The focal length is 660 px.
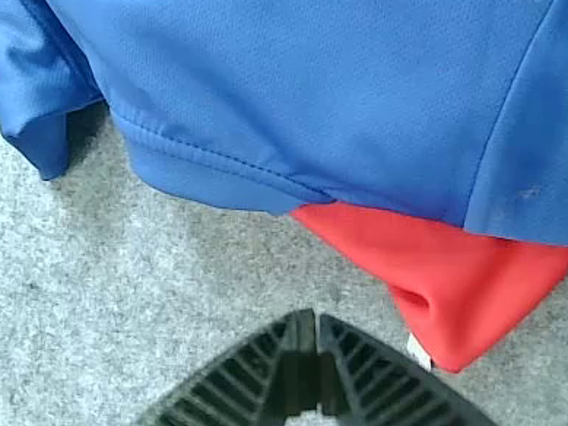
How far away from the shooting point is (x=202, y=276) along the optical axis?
0.31 metres

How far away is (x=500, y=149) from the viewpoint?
0.20 metres

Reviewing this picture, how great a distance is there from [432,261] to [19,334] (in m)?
0.22

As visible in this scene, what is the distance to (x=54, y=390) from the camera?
335 millimetres

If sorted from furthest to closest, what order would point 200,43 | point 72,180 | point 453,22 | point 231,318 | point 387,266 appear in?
point 72,180, point 231,318, point 387,266, point 200,43, point 453,22

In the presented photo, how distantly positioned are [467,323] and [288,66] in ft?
0.37

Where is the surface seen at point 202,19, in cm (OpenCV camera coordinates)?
(-2.6, -6.2, 21.7)

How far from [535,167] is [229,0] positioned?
11.1 centimetres

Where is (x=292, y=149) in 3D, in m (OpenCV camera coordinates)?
(0.003, -0.022, 0.227)

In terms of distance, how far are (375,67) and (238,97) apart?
0.05 m

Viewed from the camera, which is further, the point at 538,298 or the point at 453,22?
the point at 538,298

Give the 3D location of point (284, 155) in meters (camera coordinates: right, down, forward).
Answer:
(0.000, -0.020, 0.232)

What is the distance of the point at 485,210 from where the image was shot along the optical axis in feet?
0.72

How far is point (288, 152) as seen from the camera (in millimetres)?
229

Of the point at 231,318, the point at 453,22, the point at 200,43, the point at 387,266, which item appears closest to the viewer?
the point at 453,22

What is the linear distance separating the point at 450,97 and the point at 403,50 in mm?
20

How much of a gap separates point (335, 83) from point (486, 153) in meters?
0.05

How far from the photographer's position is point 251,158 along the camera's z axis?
23.7 cm

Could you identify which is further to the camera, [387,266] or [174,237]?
[174,237]

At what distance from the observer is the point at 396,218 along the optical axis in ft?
0.81

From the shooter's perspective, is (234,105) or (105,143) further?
(105,143)

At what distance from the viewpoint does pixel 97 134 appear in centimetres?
33.2

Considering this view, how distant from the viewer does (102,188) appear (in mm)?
330
